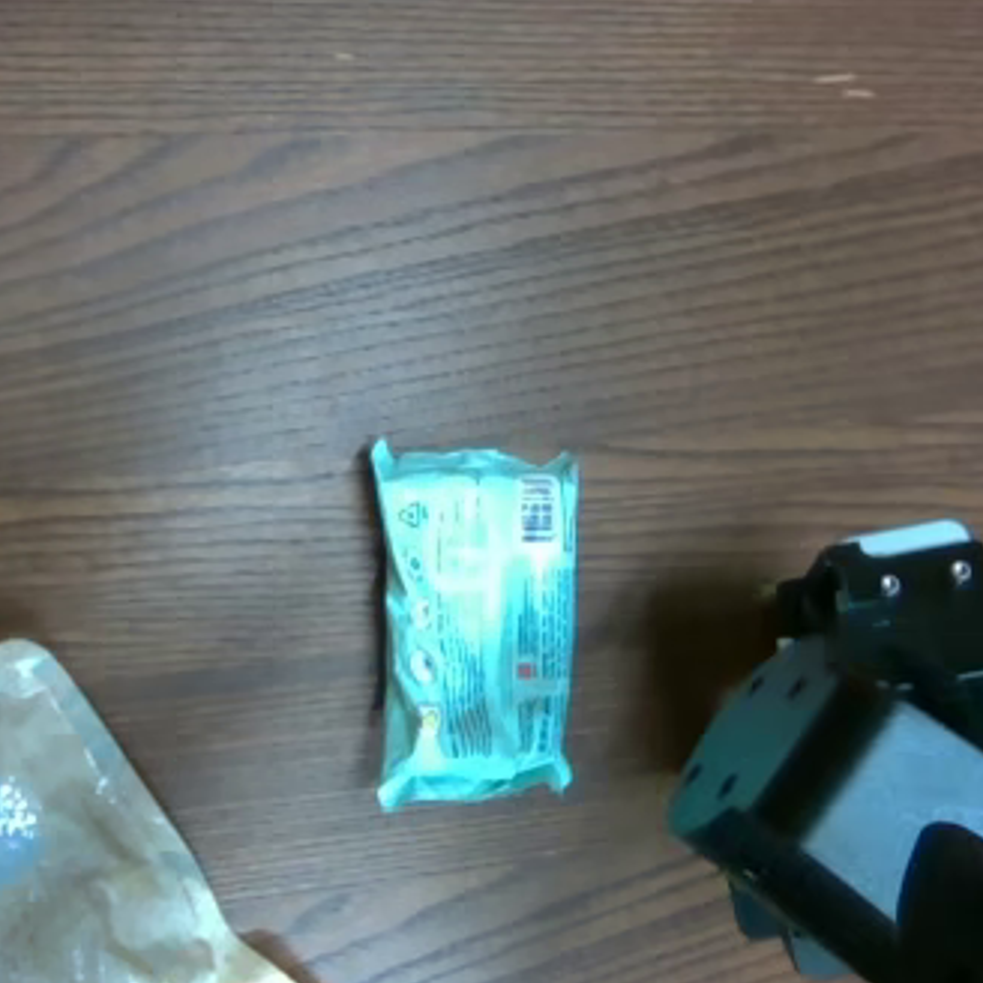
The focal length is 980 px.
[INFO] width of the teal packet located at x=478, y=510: 68 mm
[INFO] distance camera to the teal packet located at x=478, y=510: 348 mm
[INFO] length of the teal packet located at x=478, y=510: 126 mm
